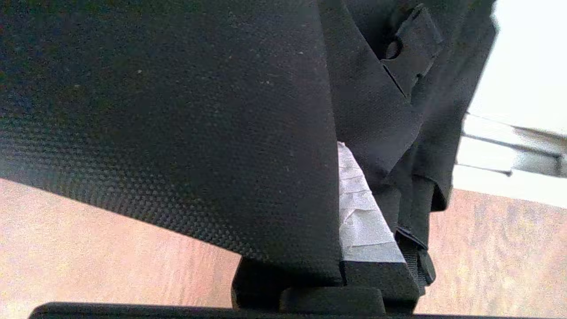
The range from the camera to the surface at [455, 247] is 54.7 cm.
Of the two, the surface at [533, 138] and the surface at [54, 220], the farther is the surface at [533, 138].
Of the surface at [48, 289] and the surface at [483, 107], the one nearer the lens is the surface at [48, 289].
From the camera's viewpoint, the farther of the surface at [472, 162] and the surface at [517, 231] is the surface at [517, 231].
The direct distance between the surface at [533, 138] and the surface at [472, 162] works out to 11.0 cm.
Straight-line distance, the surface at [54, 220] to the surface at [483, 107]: 59.6 cm.
